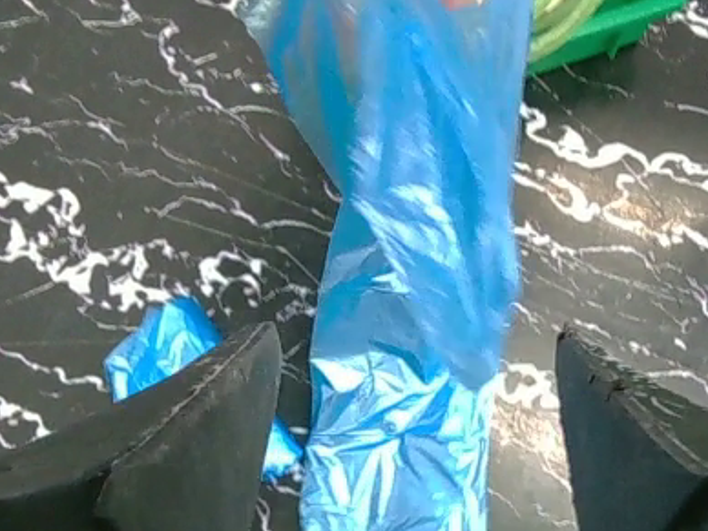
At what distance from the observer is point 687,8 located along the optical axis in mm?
511

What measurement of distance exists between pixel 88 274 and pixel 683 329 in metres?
0.385

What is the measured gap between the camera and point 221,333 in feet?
1.503

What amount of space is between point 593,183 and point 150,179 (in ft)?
0.986

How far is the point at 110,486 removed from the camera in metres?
0.077

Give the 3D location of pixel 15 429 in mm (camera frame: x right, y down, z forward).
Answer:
(-202, 99, 448)

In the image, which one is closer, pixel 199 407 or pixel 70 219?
pixel 199 407

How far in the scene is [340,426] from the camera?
404 mm

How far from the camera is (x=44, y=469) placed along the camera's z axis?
0.078m

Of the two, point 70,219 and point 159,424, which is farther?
point 70,219

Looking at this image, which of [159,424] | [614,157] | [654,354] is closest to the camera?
[159,424]

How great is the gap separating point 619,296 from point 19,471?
42.7 cm

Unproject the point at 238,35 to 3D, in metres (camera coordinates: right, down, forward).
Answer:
(-0.083, -0.167, 0.522)

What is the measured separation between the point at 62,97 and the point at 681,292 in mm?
444

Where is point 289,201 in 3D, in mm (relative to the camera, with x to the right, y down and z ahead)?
(-42, -43, 482)

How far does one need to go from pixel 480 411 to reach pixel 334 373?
88mm

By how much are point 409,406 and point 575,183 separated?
19.6 centimetres

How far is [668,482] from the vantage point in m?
0.080

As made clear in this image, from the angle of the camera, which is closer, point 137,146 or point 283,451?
point 283,451

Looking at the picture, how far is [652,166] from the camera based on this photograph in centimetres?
47.4

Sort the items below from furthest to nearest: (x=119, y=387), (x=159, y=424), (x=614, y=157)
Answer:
(x=614, y=157), (x=119, y=387), (x=159, y=424)

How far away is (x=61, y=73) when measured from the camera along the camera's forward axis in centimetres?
52.0

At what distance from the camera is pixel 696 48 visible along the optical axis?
0.500 metres
